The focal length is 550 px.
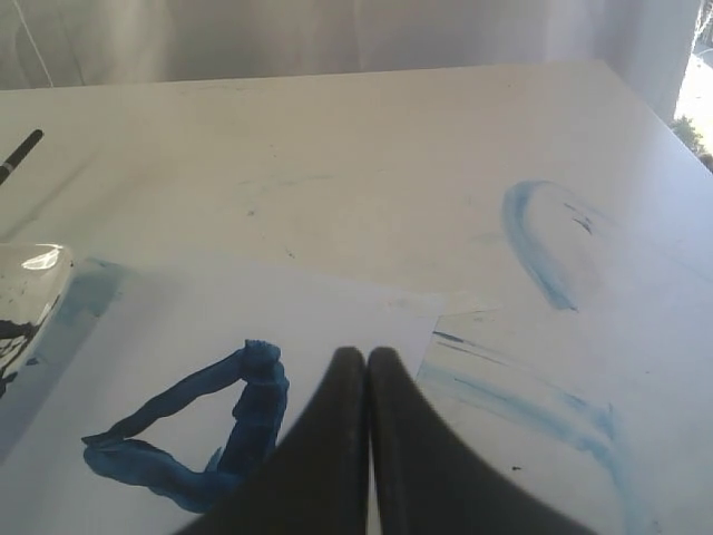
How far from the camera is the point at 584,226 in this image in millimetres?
410

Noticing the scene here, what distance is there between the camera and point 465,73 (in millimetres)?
673

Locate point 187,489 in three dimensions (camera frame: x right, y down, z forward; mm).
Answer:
(-80, 118, 265)

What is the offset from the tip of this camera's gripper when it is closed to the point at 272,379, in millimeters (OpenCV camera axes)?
(-49, 44, 194)

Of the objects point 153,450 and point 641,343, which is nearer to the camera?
point 153,450

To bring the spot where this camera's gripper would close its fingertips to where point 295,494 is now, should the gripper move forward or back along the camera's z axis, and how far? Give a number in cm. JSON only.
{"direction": "back", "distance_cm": 5.1}

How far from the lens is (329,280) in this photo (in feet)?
1.251

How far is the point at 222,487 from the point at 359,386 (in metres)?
0.196

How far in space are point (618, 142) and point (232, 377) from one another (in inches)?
15.91

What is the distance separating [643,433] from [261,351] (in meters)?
0.209

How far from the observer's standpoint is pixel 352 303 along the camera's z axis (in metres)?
0.360

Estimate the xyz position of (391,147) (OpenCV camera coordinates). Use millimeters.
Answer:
(35, -94, 533)

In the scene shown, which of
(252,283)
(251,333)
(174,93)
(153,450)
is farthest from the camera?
(174,93)

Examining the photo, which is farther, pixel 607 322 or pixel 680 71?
pixel 680 71

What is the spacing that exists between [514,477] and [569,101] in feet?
1.458

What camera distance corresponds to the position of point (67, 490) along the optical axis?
0.269 m

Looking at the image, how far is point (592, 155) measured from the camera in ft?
1.618

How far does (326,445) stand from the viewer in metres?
0.083

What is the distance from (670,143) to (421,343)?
1.097 feet

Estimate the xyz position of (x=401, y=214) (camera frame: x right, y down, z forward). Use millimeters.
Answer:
(37, -24, 440)

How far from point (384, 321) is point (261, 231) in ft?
0.467

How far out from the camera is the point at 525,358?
1.032ft

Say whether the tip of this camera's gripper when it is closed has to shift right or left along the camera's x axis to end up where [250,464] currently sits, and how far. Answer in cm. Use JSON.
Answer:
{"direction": "left", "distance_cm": 5.3}

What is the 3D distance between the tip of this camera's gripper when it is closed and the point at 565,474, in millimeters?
184

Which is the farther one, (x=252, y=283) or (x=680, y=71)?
(x=680, y=71)

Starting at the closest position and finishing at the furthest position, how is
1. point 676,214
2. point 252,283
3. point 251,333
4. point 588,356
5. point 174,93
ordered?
point 588,356 → point 251,333 → point 252,283 → point 676,214 → point 174,93

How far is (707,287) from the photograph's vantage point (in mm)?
351
